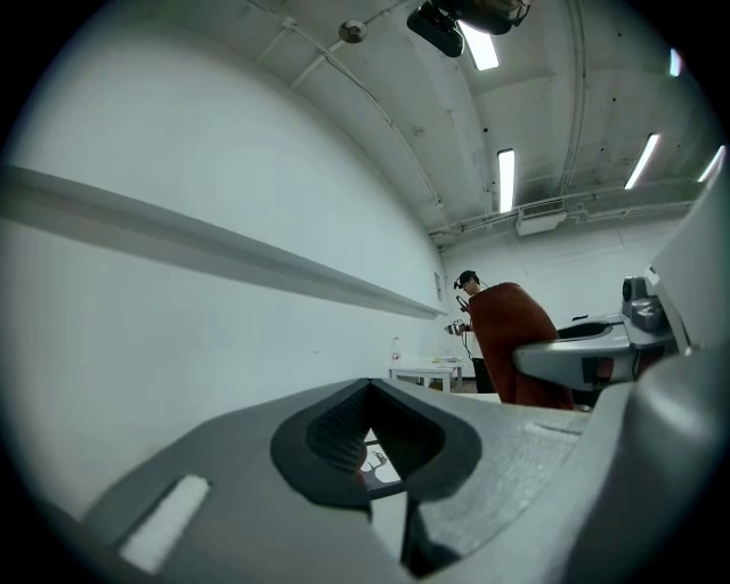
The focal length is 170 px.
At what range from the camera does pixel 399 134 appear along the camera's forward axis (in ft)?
4.413

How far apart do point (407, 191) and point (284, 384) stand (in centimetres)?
262.9

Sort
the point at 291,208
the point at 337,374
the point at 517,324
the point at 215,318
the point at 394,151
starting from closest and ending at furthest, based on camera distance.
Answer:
1. the point at 517,324
2. the point at 215,318
3. the point at 291,208
4. the point at 337,374
5. the point at 394,151

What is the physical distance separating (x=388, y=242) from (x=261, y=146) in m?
1.290

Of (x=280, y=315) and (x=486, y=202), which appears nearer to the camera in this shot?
(x=280, y=315)

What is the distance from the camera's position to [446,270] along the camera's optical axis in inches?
140.64

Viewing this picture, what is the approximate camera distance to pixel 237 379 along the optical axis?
1.961 ft

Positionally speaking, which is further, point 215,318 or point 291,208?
point 291,208

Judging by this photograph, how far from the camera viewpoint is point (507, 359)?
127mm

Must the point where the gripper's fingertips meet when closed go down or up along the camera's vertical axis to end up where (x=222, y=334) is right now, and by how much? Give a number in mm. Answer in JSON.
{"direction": "down", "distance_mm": 131}

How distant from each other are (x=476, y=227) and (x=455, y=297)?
1.443 metres

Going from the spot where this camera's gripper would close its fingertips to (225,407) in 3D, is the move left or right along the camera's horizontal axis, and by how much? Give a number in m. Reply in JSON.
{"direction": "left", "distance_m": 0.604}

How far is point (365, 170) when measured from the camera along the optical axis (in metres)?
1.607

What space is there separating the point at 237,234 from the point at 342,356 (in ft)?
3.069

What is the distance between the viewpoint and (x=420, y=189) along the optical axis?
2.213m

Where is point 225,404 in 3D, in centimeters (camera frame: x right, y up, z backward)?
(-59.5, -47.5, -52.0)

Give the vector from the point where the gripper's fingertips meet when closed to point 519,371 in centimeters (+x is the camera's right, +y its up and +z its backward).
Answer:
(12.8, -1.8, -0.5)

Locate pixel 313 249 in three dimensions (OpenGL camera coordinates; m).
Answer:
(-0.296, 0.232, -0.903)

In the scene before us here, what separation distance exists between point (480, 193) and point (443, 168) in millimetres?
853

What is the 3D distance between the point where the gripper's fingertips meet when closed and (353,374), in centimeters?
118.1

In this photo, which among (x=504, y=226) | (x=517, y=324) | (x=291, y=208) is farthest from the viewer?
(x=504, y=226)

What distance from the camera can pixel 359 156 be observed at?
1581 mm

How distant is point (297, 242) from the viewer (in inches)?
32.51

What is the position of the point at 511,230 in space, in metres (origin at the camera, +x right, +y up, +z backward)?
(3.032, 1.275, -2.873)

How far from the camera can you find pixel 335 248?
1050mm

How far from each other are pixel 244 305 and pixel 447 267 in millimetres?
3759
